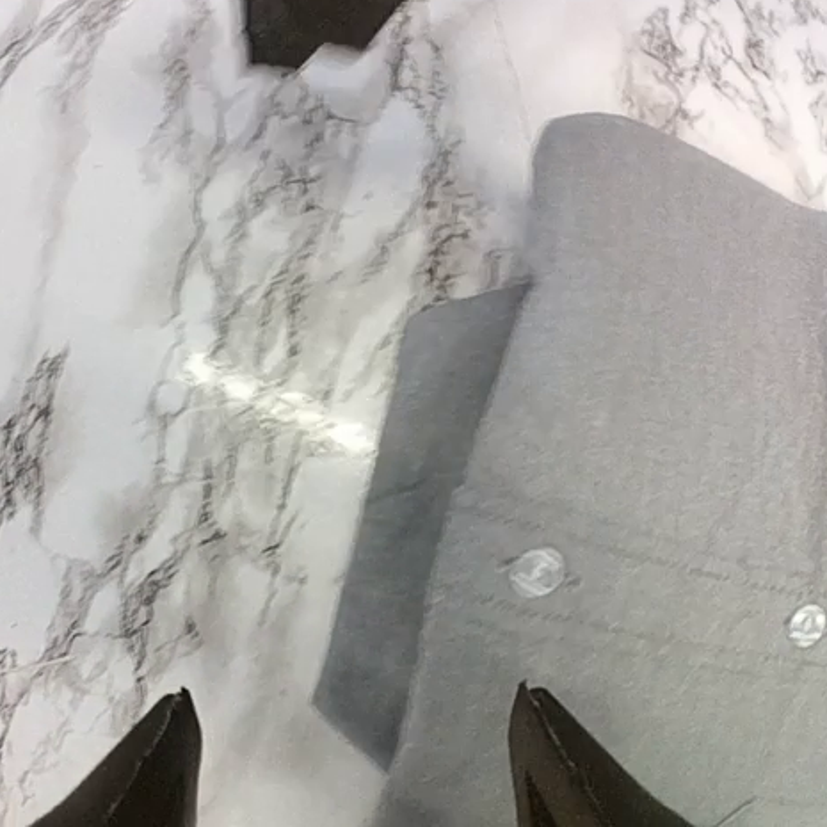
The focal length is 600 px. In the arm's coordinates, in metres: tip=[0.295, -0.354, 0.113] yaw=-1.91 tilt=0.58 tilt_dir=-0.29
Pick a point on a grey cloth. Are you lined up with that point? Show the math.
Grey cloth: pixel (454, 342)
Where the gripper would land: (366, 620)
Error right in the picture ~ 0.031 m
Error up in the picture ~ 0.092 m
Picture right, in the arm's axes = (cos(yaw), sin(yaw)) = (cos(-1.91), sin(-1.91)) = (-0.333, -0.943)
Picture up, in the arm's axes = (-sin(yaw), cos(yaw)) = (0.943, -0.333)
Move = error right * picture right + error up * picture up = 0.031 * (-0.333, -0.943) + 0.092 * (0.943, -0.333) = (0.076, -0.060) m
Goal = tip + move = (0.295, -0.354) + (0.076, -0.060) = (0.371, -0.414) m
Distance to move = sqrt(0.076**2 + (-0.060)**2) = 0.097 m
Lined up (within 0.02 m)? 0.097 >= 0.02, so no
